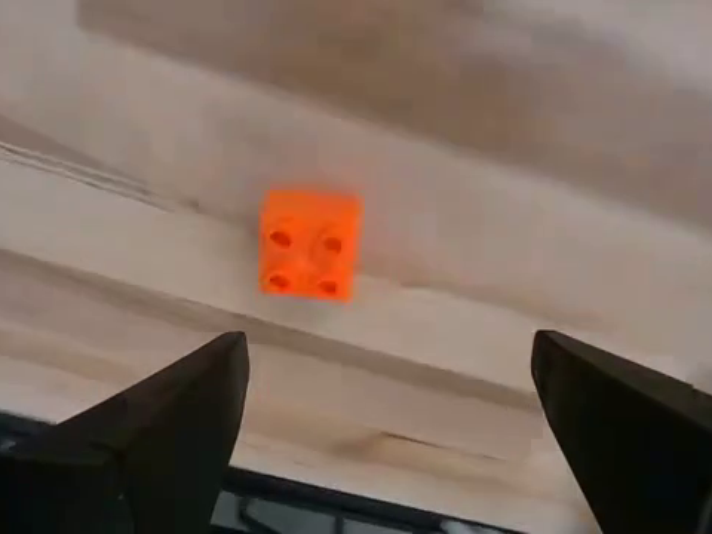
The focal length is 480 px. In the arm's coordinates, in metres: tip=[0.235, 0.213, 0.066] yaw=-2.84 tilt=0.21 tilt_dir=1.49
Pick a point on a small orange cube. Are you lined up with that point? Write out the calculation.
Small orange cube: at (309, 242)
Where the gripper would land: (398, 221)
Gap right in the picture ~ -0.028 m
Gap up in the picture ~ 0.002 m
Picture right, in the arm's axes = (cos(yaw), sin(yaw)) = (cos(-2.84), sin(-2.84)) = (-0.955, -0.297)
Picture up, in the arm's axes = (-sin(yaw), cos(yaw)) = (0.297, -0.955)
Move = gap right * picture right + gap up * picture up = -0.028 * (-0.955, -0.297) + 0.002 * (0.297, -0.955) = (0.027, 0.006) m
Target = tip + move = (0.235, 0.213) + (0.027, 0.006) = (0.262, 0.219) m
Distance to move = sqrt(0.027**2 + 0.006**2) = 0.028 m
Lined up (within 0.02 m)? 0.028 >= 0.02, so no
